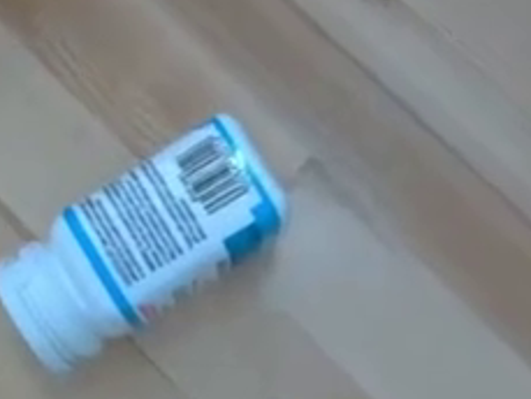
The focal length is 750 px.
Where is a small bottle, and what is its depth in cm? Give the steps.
Location: (147, 240)
Edge pixels: (17, 324), (262, 165)
Size in the image = √((262 − 17)² + (324 − 165)²) = 292 px
True size ≈ 8.2 cm
Distance = focal length × true size / size in the image = 750 × 8.2 / 292 = 21.1 cm
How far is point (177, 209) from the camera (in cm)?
20.6
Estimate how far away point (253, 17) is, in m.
0.264
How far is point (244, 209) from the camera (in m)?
0.205
